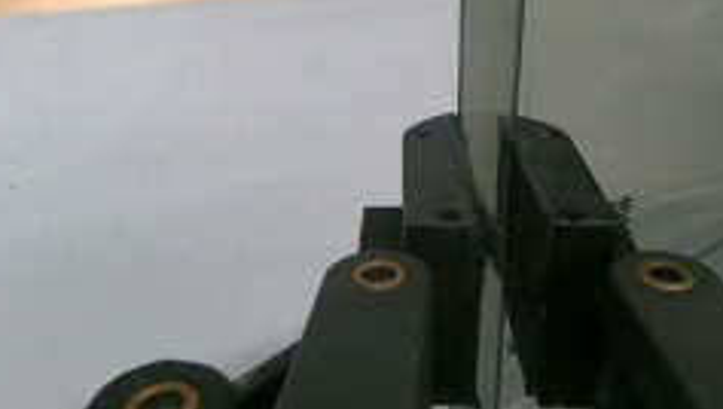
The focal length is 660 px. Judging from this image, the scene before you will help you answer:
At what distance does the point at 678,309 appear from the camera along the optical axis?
6.7cm

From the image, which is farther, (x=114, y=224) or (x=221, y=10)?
(x=221, y=10)

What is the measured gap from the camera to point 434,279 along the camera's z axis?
75 mm

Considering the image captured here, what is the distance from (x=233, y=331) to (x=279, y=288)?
0.053ft

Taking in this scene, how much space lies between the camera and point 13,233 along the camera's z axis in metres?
0.16

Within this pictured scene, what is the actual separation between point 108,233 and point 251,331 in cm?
4.3

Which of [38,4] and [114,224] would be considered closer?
[114,224]

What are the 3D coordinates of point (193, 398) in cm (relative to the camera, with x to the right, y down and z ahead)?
(-1.5, 1.8, 6.4)

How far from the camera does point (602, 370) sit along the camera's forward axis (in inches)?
3.09

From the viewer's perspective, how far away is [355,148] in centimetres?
21.1

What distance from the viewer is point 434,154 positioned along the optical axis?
10.6 cm

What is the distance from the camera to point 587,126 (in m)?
0.16

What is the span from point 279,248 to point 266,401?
108 millimetres

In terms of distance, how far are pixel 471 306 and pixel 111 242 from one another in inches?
4.42

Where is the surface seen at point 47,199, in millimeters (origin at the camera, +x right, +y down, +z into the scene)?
(-78, -1, 170)

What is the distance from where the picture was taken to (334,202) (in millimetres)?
194
